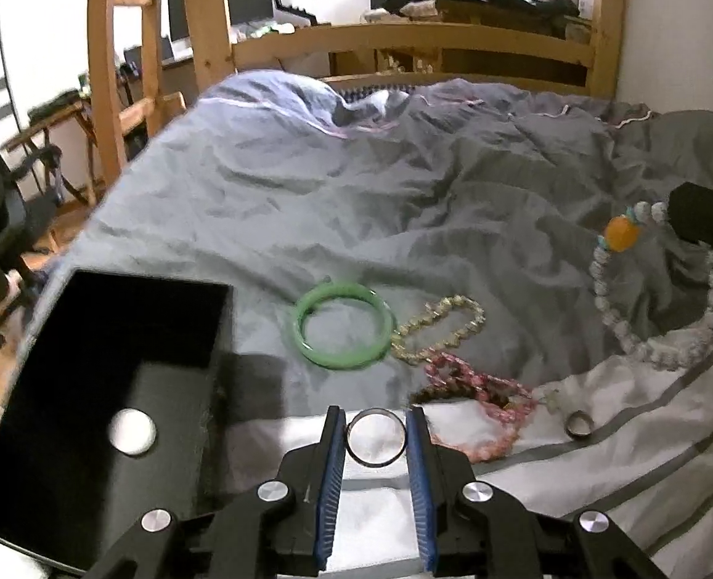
The range from the camera to the spot at (203,452) is 147 millimeters.
The estimated distance from the spot at (577,535) to the spot at (484,247) is 278 millimeters.
Comparing the spot at (545,135) and the spot at (108,517), the smaller distance from the camera belongs to the spot at (108,517).
The z-distance from the camera to the spot at (577,535) is 53 millimeters.
For the spot at (484,247) versus the spot at (367,442), the deeper object is the spot at (484,247).
